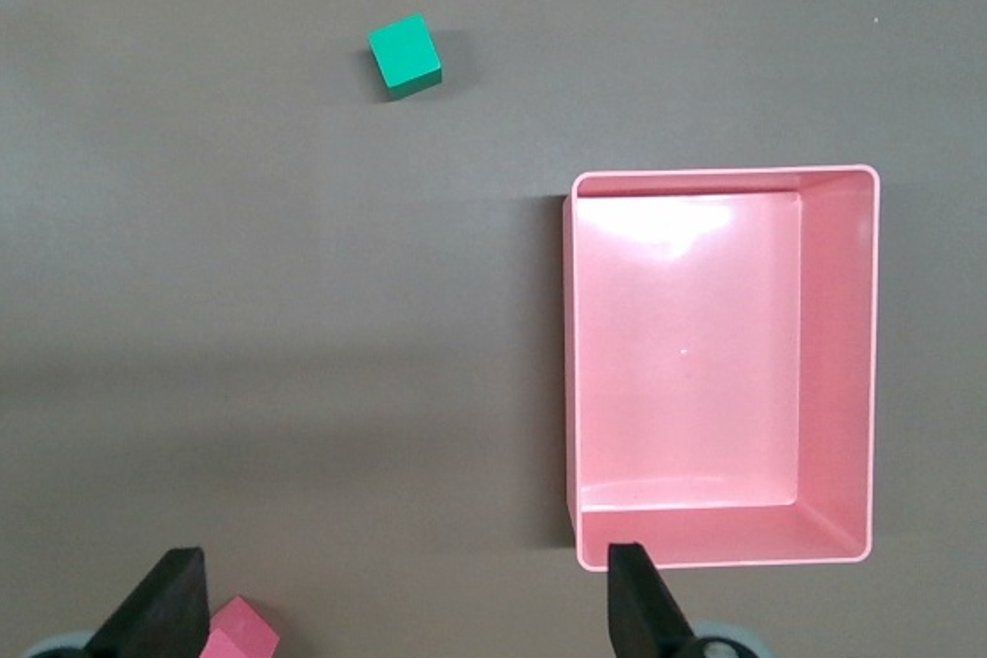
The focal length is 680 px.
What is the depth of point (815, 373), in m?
0.619
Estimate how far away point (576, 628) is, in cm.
66.2
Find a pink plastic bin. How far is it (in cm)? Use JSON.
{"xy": [834, 539], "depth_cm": 57.9}
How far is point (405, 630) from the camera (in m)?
0.663
